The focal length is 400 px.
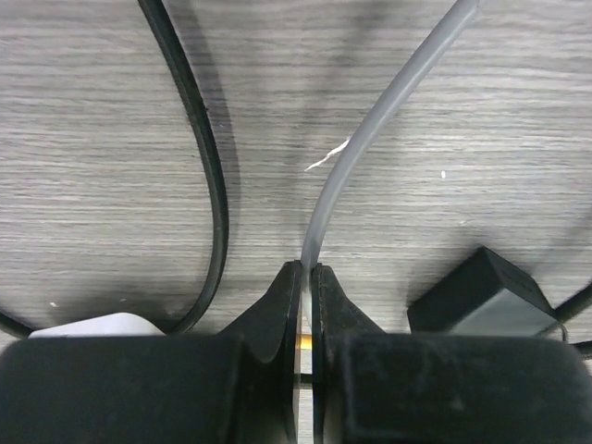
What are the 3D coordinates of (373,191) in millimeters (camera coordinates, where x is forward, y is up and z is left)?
(154, 12, -30)

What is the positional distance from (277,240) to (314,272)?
0.04 metres

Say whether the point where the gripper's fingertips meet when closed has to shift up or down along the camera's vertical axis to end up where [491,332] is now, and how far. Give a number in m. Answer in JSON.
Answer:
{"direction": "down", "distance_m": 0.027}

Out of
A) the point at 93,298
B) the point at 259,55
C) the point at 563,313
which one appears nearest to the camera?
the point at 259,55

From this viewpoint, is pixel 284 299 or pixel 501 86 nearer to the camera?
pixel 284 299

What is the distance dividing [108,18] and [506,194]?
0.15 metres

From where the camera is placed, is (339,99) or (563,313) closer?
(339,99)

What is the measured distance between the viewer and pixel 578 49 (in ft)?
0.39

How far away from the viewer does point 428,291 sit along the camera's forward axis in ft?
0.60

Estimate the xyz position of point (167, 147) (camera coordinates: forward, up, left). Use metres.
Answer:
(0.148, 0.027, 0.047)

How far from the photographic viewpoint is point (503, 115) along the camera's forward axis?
13.3 centimetres

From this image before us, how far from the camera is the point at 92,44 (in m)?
0.13

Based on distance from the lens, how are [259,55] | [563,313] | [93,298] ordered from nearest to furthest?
[259,55]
[563,313]
[93,298]

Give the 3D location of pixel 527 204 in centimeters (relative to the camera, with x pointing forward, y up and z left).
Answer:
(15.2, 0.7, -9.1)

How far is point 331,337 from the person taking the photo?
80mm

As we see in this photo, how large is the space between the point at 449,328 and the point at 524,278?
4.0cm

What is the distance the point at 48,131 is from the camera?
14.7cm

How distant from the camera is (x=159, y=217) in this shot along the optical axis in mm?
167

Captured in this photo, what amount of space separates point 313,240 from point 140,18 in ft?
0.29

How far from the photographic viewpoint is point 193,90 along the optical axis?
0.413 feet

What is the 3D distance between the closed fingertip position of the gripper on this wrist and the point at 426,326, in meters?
0.07

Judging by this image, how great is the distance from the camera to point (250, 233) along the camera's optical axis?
6.64 inches

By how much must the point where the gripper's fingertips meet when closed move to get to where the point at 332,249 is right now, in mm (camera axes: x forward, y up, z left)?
(22, 7, -13)

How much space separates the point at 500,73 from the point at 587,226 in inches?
3.10

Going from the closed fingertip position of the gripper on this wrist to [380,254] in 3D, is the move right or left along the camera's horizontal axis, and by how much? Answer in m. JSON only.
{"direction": "right", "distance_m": 0.034}

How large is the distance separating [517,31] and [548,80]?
0.02 m

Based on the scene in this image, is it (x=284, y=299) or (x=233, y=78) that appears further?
(x=233, y=78)
